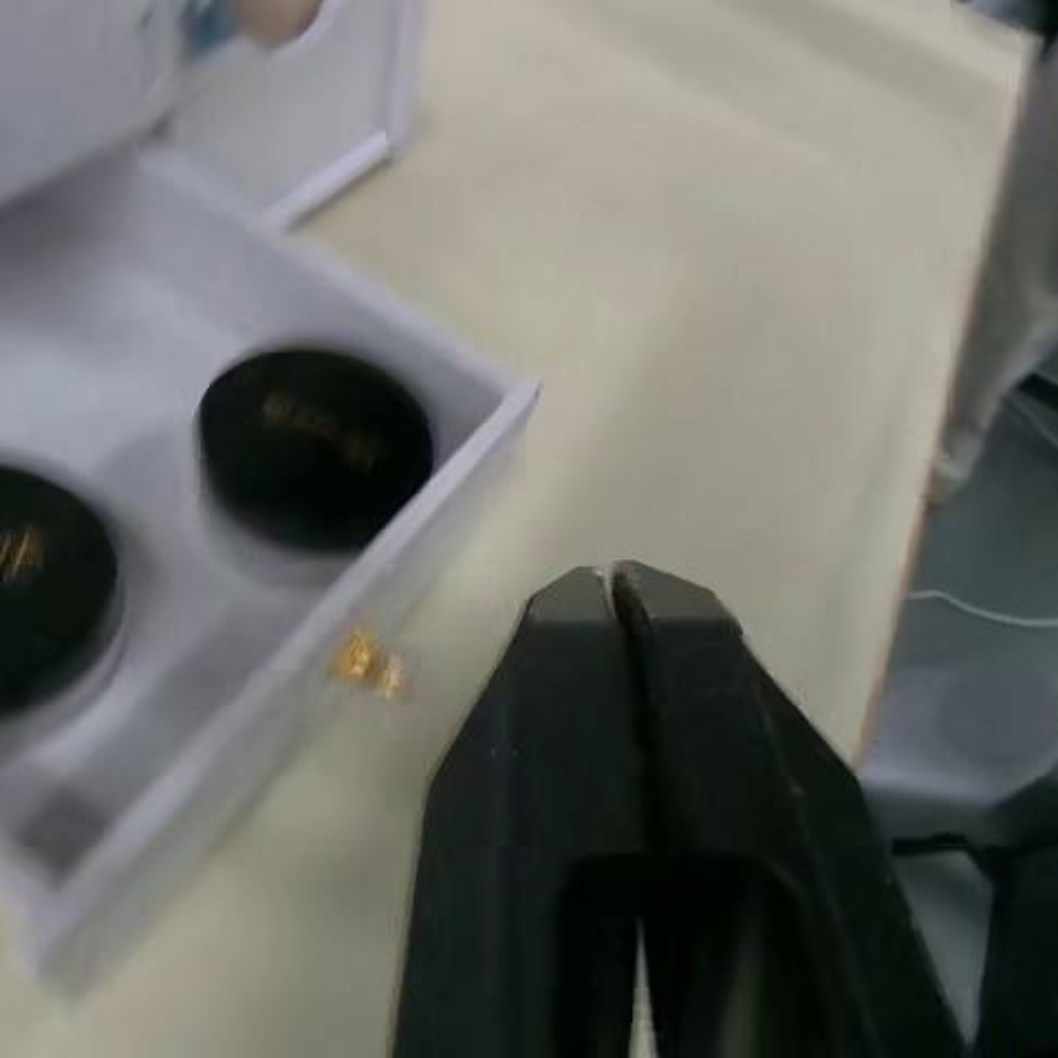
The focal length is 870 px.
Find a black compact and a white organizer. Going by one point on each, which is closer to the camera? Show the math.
Black compact: at (314, 439), depth ≈ 19.0 cm
White organizer: at (338, 111), depth ≈ 28.7 cm
Compare the depths: 19.0 < 28.7
Closer: black compact
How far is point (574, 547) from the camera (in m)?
0.252
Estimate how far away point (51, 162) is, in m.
0.182
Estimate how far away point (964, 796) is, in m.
0.408
